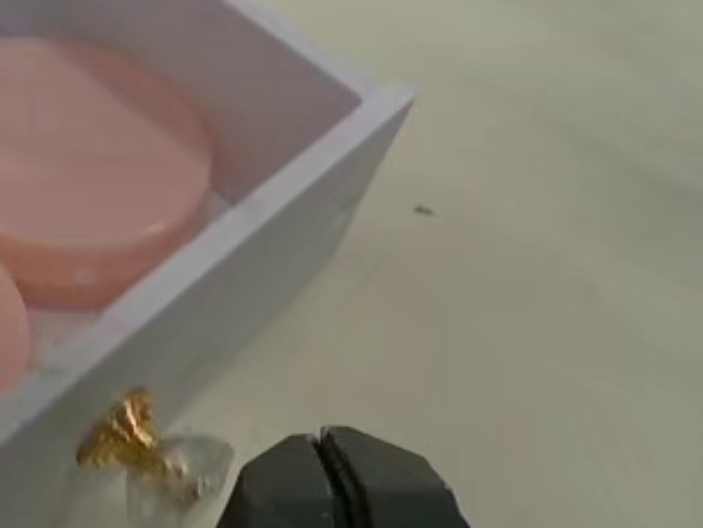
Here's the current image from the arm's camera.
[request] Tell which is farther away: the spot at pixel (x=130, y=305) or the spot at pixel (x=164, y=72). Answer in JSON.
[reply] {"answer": "spot at pixel (x=164, y=72)"}
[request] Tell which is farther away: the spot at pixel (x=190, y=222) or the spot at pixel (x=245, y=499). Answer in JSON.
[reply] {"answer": "spot at pixel (x=190, y=222)"}
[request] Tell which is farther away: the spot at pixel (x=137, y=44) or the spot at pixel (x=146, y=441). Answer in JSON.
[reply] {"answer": "spot at pixel (x=137, y=44)"}
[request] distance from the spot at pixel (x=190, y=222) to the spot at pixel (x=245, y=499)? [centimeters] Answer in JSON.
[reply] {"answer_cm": 9.9}
